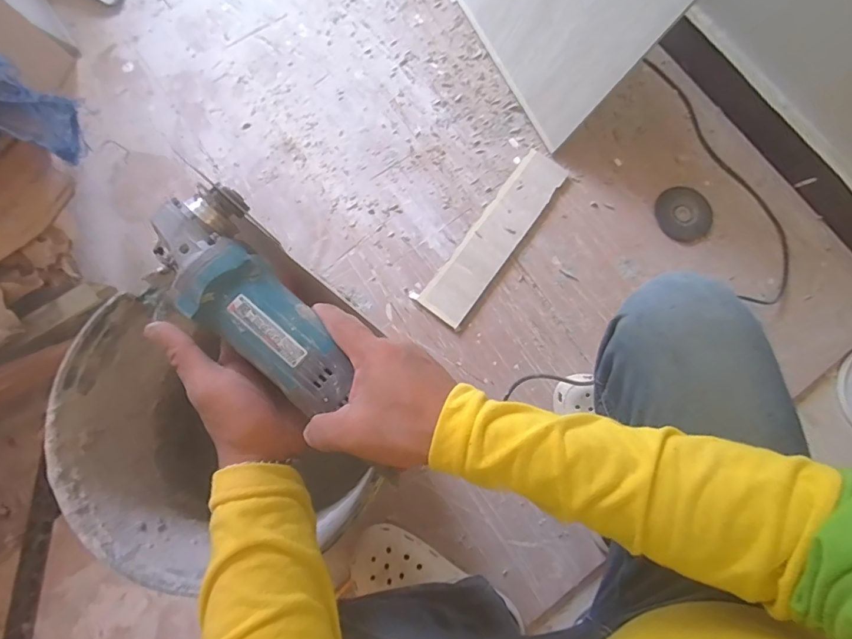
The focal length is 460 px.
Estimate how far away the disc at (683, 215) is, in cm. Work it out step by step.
Endpoints: (654, 214), (713, 214)
Physical span ≈ 10.5 cm
Span in the image = 713 − 654 = 59 px
Distance = focal length × physical span / span in the image = 460 × 10.5 / 59 = 81.9 cm
